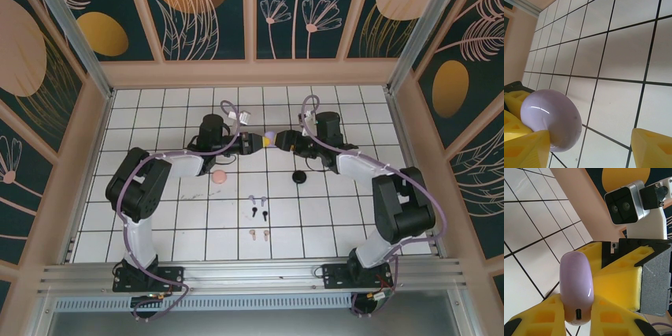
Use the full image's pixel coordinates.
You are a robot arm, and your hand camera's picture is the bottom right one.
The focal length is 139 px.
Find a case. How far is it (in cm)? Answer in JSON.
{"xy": [576, 283], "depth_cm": 7.7}
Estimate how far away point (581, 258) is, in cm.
8.7
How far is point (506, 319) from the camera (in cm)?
18.6
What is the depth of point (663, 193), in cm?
14.6
